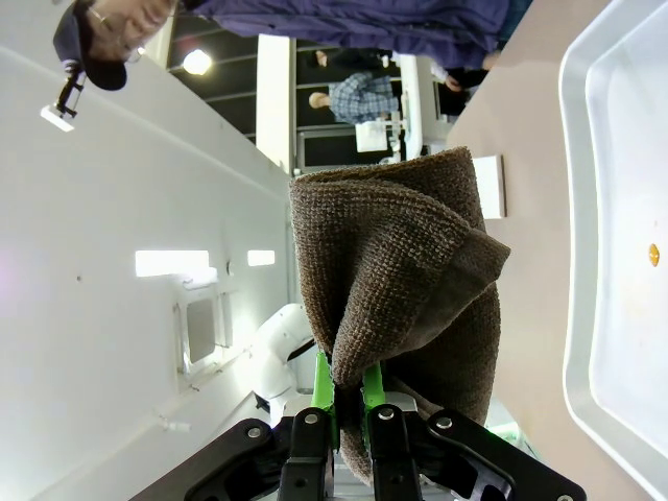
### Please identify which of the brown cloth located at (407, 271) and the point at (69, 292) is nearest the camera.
the brown cloth located at (407, 271)

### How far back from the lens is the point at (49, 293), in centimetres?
150.7 centimetres

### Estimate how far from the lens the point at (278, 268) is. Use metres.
5.521 metres

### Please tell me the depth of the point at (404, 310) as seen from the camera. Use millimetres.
113 millimetres

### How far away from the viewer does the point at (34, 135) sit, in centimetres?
137.9 centimetres

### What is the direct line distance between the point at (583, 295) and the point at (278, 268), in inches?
209.1 inches

